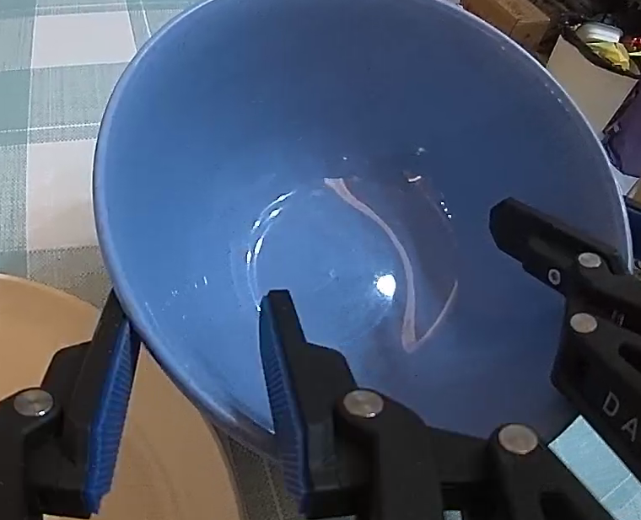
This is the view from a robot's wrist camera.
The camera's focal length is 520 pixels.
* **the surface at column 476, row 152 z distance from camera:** 9 inches
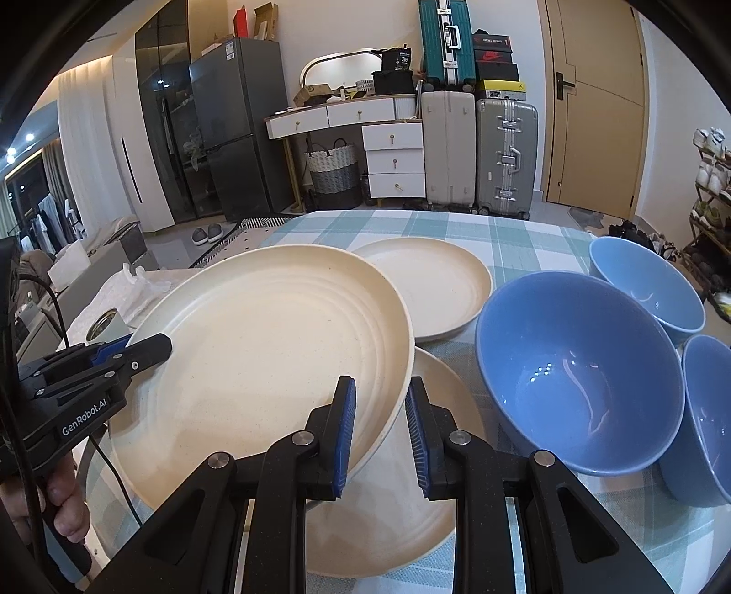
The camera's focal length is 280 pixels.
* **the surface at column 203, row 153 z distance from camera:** 74 inches
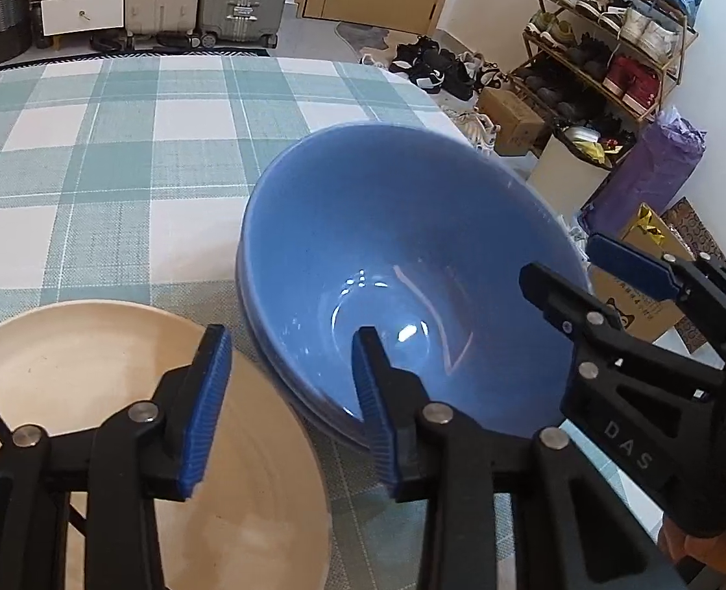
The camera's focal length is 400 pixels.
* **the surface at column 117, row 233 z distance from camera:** 13 inches
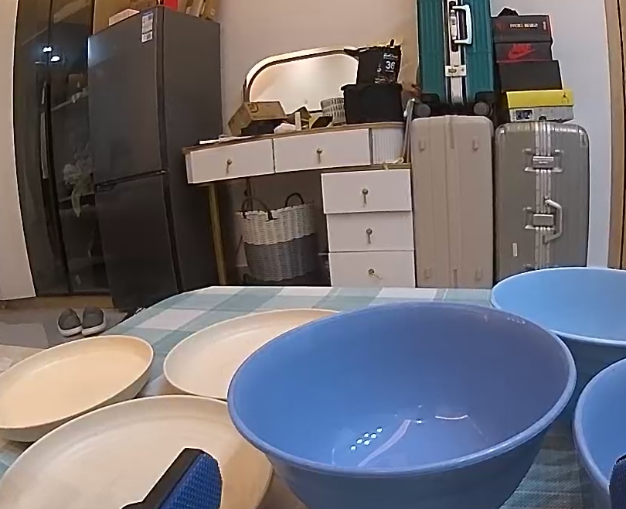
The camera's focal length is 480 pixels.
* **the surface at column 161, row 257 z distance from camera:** 99 inches
